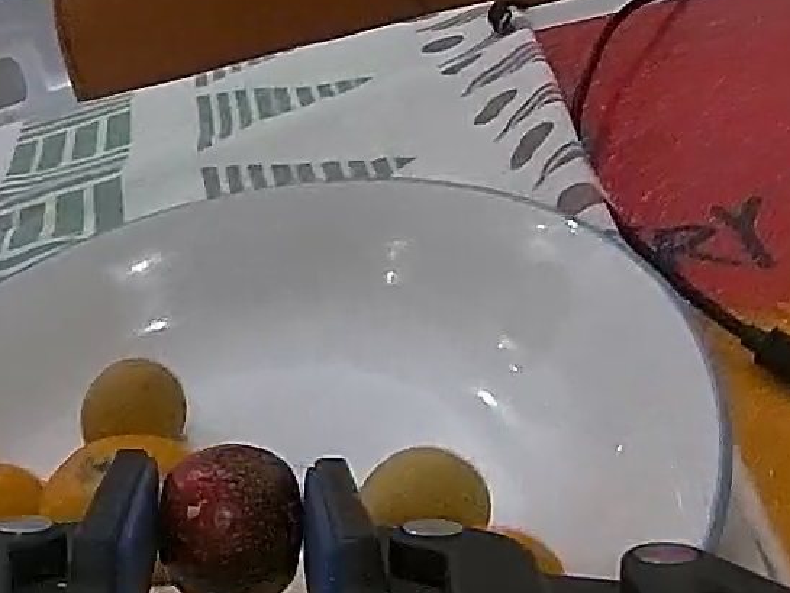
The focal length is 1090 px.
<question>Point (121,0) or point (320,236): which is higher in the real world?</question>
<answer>Point (320,236) is higher.</answer>
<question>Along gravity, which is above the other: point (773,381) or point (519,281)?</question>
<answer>Point (519,281) is higher.</answer>
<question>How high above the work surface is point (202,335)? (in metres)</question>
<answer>It's 0.019 metres up.</answer>
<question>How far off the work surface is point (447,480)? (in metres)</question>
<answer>It's 0.030 metres up.</answer>
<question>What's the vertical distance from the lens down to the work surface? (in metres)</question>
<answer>It's 0.175 metres up.</answer>
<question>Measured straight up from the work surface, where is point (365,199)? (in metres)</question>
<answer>It's 0.039 metres up.</answer>
